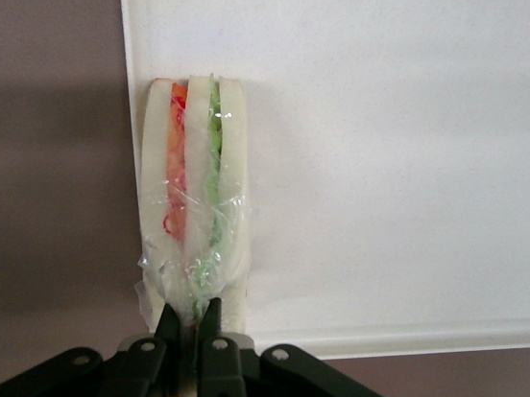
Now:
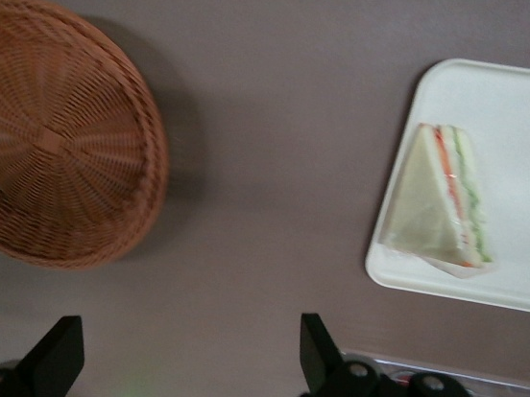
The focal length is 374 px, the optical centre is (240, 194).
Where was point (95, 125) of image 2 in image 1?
out of view
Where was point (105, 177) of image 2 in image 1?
out of view
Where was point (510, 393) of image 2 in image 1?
out of view
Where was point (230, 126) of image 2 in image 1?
out of view
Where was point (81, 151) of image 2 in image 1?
out of view
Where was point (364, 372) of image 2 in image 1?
on the gripper
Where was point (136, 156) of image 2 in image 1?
out of view
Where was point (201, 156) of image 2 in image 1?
out of view
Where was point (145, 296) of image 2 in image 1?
out of view
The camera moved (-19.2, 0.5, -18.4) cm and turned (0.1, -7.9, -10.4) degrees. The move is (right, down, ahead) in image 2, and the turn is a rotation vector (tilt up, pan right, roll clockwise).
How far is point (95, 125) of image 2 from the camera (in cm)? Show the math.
In image 1: out of view, so can't triangulate
Depth: about 41.9 cm
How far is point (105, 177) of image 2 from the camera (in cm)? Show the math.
In image 1: out of view, so can't triangulate
Depth: about 44.0 cm
